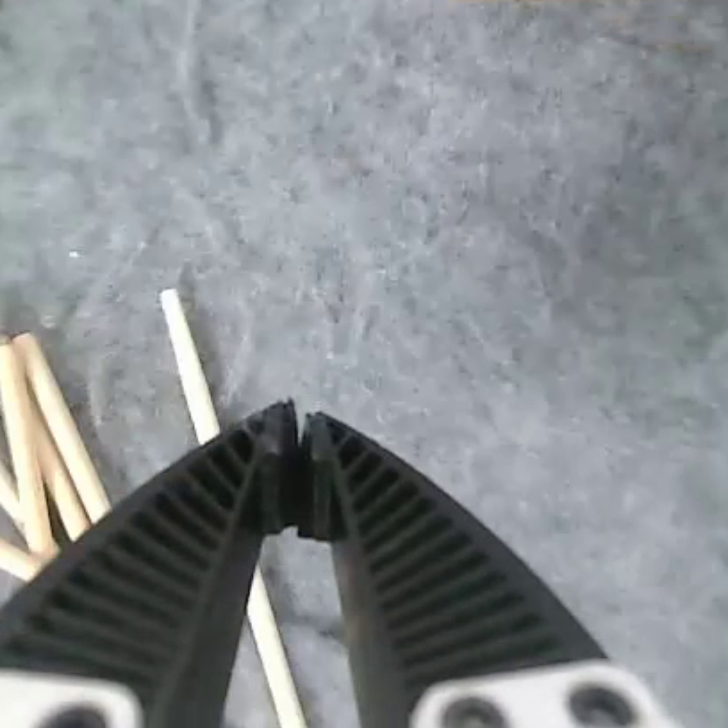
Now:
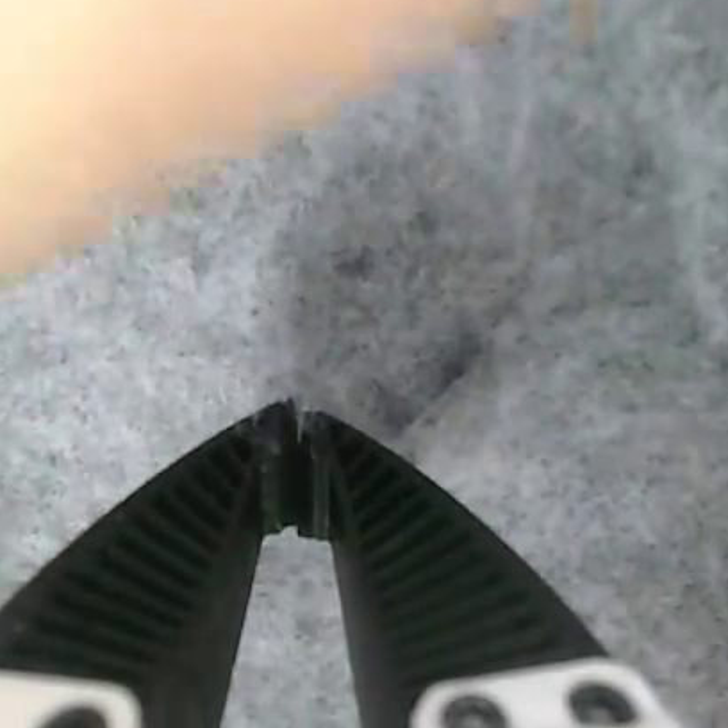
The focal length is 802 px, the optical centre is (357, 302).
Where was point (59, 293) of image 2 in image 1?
[641, 574]
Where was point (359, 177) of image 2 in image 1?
out of view
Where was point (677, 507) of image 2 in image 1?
out of view
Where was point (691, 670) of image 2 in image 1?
out of view
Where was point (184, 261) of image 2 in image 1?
[721, 562]
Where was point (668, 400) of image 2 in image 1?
out of view
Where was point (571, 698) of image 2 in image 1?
on the gripper
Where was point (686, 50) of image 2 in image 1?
out of view
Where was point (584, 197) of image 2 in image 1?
out of view
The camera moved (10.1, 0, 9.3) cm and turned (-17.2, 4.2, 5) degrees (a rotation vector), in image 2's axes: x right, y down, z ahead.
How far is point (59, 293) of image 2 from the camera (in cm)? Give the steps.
In image 1: (641, 574)
Lens distortion: small
Corrected for the turn = (641, 574) rotated by (17.2, -4.2, -5) degrees = (575, 299)
Shift in x = 575 - 59 = 516 px
Pixels from centre = 575 - 357 = 218 px
Depth = (focal length * move right - pixels from centre * move ahead) / shift = (802 * 10.1 - 218 * 9.3) / 516 = (8100.2 - 2027.4) / 516 = 6072.8 / 516 = 11.8 cm
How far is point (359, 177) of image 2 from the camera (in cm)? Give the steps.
In image 1: out of view, so can't triangulate
Depth by eye ≈ 11.4 cm
